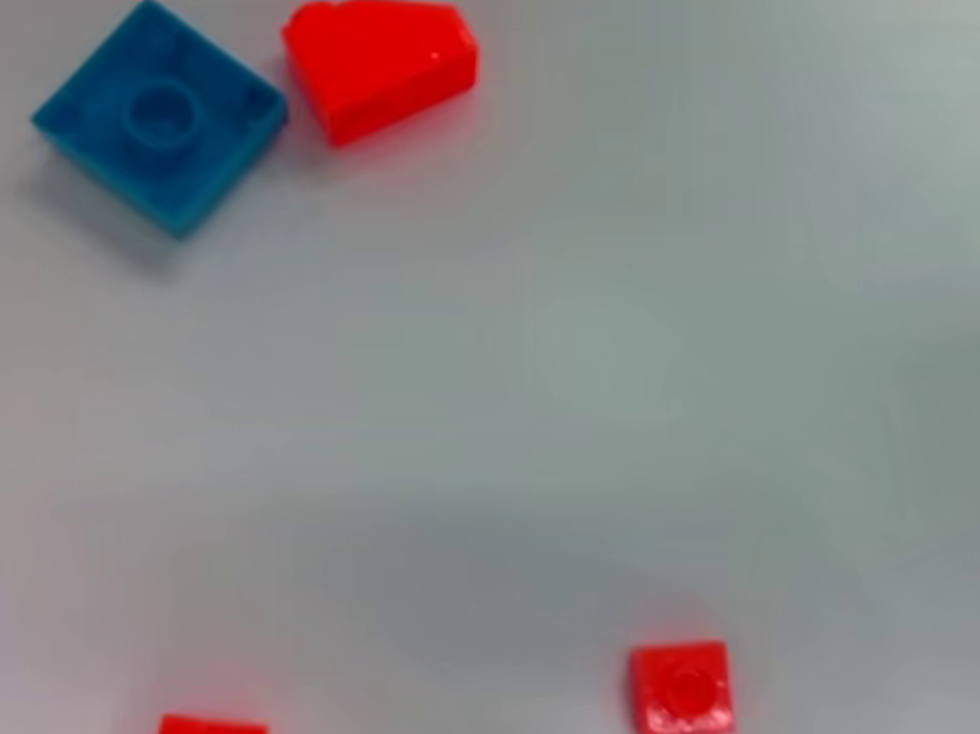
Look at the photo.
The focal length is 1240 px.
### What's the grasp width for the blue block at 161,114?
3cm

